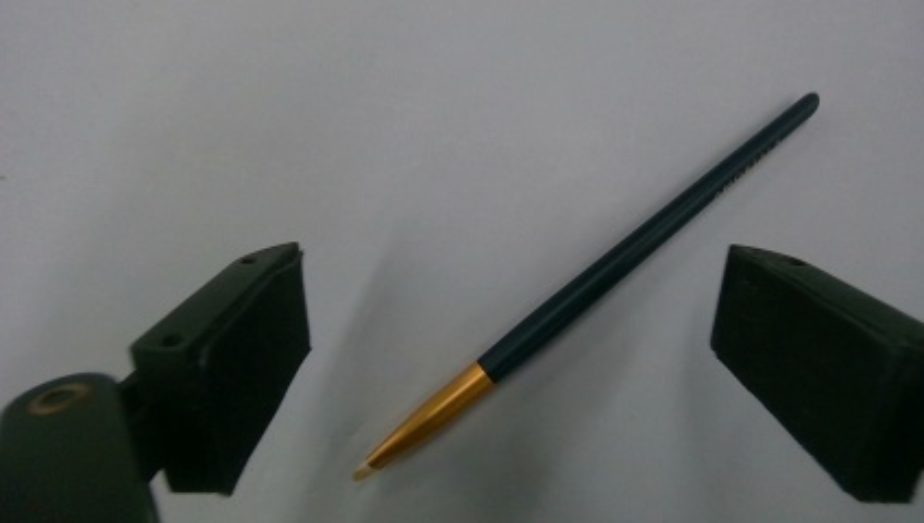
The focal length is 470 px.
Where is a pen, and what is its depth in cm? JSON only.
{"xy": [609, 271], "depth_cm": 11.7}
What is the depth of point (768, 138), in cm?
11.9
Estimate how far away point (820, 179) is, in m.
0.121
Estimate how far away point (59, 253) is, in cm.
13.3
